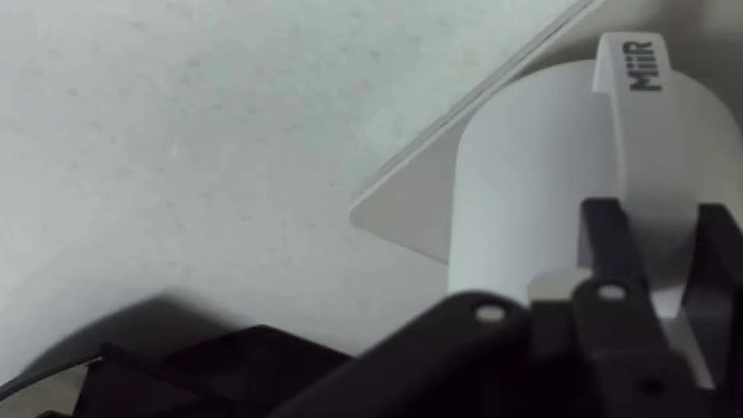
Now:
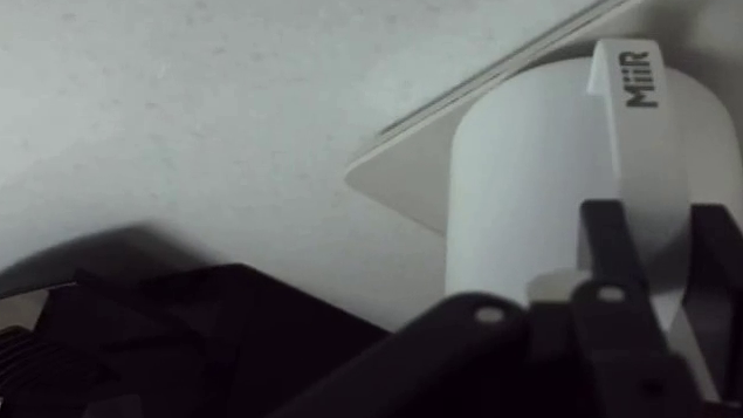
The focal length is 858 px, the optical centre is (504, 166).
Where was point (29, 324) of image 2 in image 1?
[66, 410]
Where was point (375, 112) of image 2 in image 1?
[372, 152]
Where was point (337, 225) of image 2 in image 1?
[352, 273]
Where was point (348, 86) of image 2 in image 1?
[343, 127]
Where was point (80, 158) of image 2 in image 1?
[97, 234]
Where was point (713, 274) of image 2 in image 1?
on the gripper
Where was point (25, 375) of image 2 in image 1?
out of view
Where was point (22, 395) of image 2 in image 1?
out of view
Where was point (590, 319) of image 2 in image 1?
on the gripper
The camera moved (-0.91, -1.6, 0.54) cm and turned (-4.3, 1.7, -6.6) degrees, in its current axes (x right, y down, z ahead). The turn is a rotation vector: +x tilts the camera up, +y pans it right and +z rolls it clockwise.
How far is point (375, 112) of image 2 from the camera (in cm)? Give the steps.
Match in image 1: (372, 152)
Lens distortion: small
Corrected for the turn = (372, 152) rotated by (4.3, -1.7, 6.6) degrees = (351, 71)
Disparity in y = 71 - 112 = -41 px
Pixels from centre = 71 - 166 = -95 px
Depth = (focal length · move down - pixels from centre · move ahead) / disparity = (858 · (-1.6) - (-95) · 0.54) / (-41) = (-1372.8 - (-51.3)) / (-41) = -1321.5 / (-41) = 32.2 cm
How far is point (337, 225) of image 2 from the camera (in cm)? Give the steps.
Match in image 1: (352, 273)
Lens distortion: small
Corrected for the turn = (352, 273) rotated by (4.3, -1.7, 6.6) degrees = (319, 189)
Disparity in y = 189 - 225 = -36 px
Pixels from centre = 189 - 166 = 23 px
Depth = (focal length · move down - pixels from centre · move ahead) / disparity = (858 · (-1.6) - 23 · 0.54) / (-36) = (-1372.8 - 12.42) / (-36) = -1385.22 / (-36) = 38.5 cm
